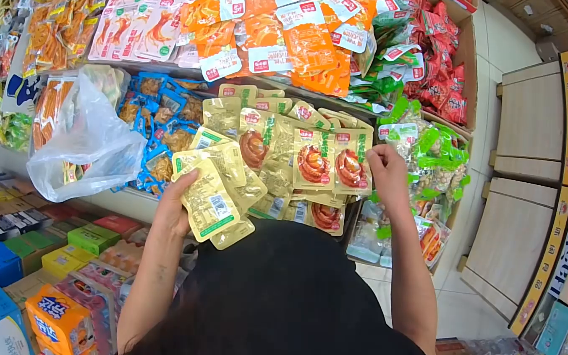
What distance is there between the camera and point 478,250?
122.4 centimetres

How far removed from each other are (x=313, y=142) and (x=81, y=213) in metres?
1.825

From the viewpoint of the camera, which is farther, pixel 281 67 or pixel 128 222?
pixel 128 222

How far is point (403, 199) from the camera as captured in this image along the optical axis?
0.371 metres

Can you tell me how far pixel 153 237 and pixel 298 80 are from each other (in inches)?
12.79

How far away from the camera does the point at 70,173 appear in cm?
43.1

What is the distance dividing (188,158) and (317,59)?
255mm

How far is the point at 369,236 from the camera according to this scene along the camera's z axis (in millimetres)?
507

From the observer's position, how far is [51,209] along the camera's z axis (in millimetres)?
1146

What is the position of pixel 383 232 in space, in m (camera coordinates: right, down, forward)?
(0.209, 0.111, 0.499)

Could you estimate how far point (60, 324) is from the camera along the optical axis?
47.3 cm

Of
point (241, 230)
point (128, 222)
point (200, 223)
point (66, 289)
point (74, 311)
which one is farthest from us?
point (128, 222)

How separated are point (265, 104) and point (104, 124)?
0.275 m

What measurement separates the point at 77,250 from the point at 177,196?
40.45 inches

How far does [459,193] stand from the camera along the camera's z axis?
0.473m

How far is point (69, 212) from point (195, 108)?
5.251 ft

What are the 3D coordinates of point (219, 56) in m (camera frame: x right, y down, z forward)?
(-0.096, -0.193, 0.366)

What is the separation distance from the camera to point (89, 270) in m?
0.796

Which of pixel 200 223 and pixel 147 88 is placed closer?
pixel 200 223

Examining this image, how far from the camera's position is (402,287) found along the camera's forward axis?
0.349 metres

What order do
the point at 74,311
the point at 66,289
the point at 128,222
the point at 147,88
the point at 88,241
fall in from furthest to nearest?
1. the point at 128,222
2. the point at 88,241
3. the point at 66,289
4. the point at 74,311
5. the point at 147,88

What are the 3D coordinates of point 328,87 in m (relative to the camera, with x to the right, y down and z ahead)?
(0.069, -0.137, 0.372)
